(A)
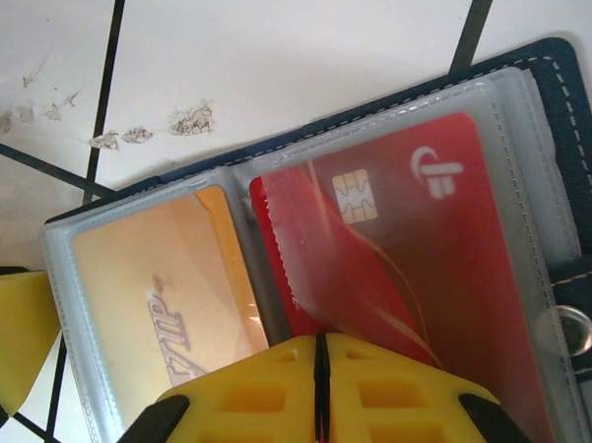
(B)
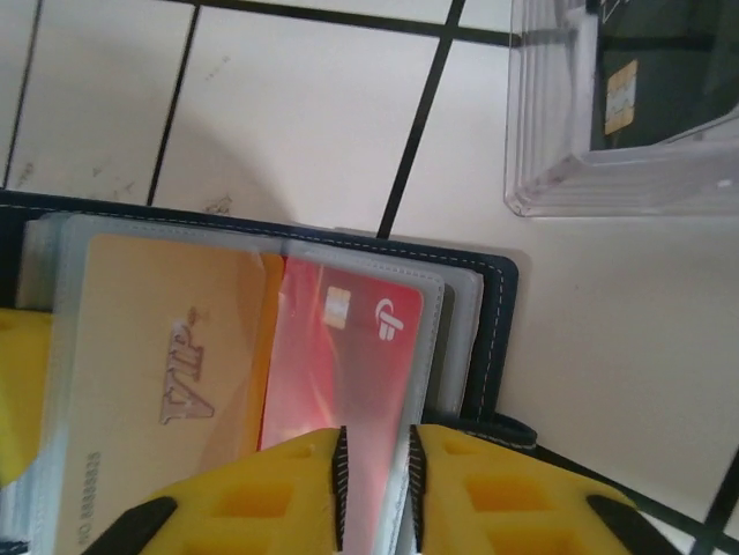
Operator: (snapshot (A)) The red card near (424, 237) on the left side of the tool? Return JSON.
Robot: {"answer": false}
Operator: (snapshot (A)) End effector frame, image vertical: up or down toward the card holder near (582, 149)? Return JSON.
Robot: {"answer": "up"}
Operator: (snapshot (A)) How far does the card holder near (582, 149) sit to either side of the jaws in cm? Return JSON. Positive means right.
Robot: {"right_cm": 5.1}
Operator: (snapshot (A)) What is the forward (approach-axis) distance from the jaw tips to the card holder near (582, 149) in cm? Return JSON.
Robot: {"answer_cm": 0.7}
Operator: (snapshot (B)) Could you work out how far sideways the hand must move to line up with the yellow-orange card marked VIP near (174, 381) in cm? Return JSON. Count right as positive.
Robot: {"right_cm": -5.6}
